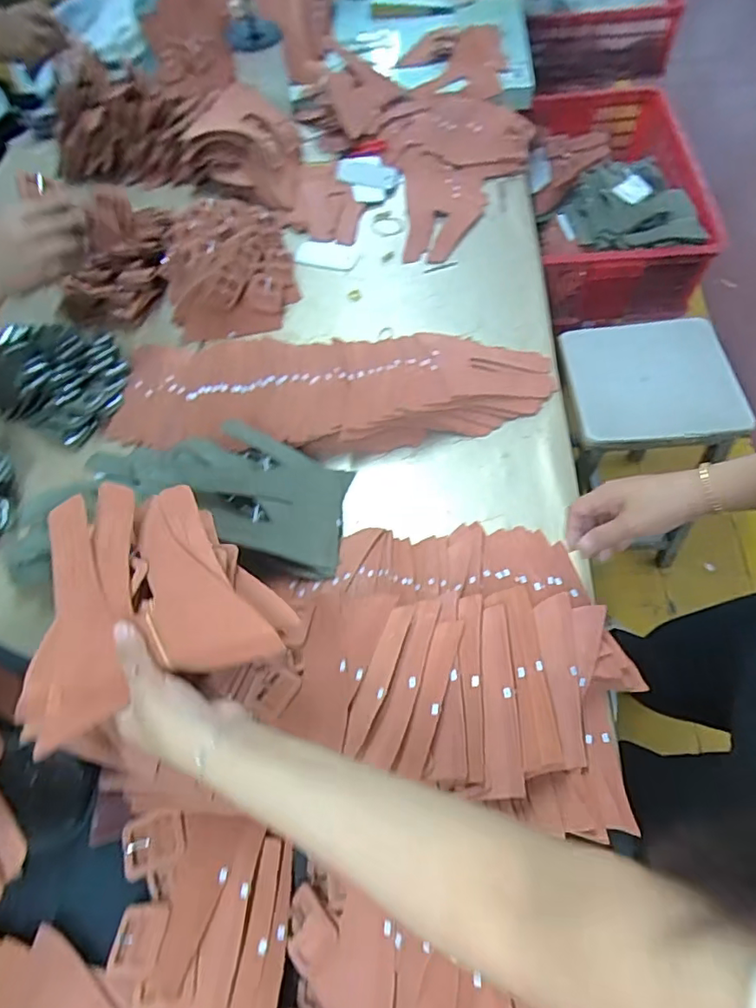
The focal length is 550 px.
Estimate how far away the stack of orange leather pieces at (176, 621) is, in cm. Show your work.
Endpoints: (16, 719), (287, 603)
Physical span: about 22.8 cm
Apparent span = sqrt((287 - 16)^2 + (719 - 603)^2) = 295 px
Distance from the camera = focal length * physical span / apparent span = 550 * 22.8 / 295 = 42.5 cm
